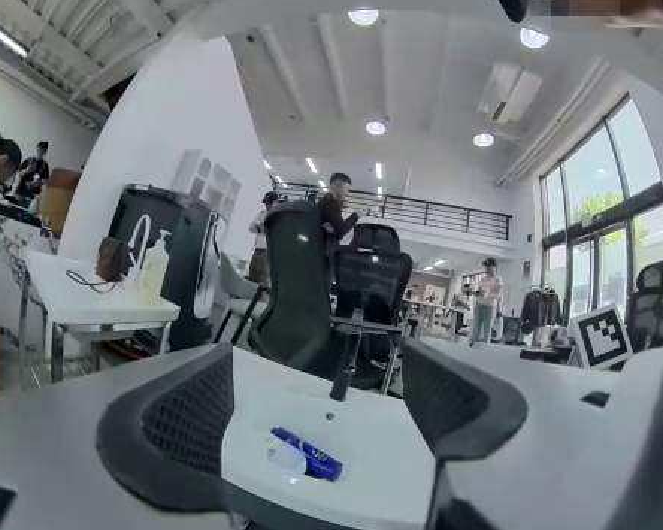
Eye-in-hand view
Q1. Estimate the camera's range to the surface at <342, 188>.
[1] 2.0m [2] 1.0m [3] 7.7m [4] 3.9m
A1. [1] 2.0m

Q2. The surface at <523, 164> is further than the surface at <271, 373> by how much?
[1] 2.4m [2] 3.9m
A2. [2] 3.9m

Q3. When you look at this picture and think about how far things are from the camera, which would you say is nearer, the surface at <347, 85> or the surface at <512, 87>?
[1] the surface at <347, 85> [2] the surface at <512, 87>
A3. [2] the surface at <512, 87>

Q4. Estimate the camera's range to the surface at <457, 161>.
[1] 12.5m [2] 5.9m
A4. [2] 5.9m

Q5. What's the range from the camera to the surface at <472, 191>?
[1] 5.8m [2] 12.0m
A5. [1] 5.8m

Q6. Estimate, in the real 3D scene, the distance from the surface at <271, 373> to the surface at <457, 161>.
[1] 7.4m [2] 13.0m [3] 22.9m
A6. [1] 7.4m

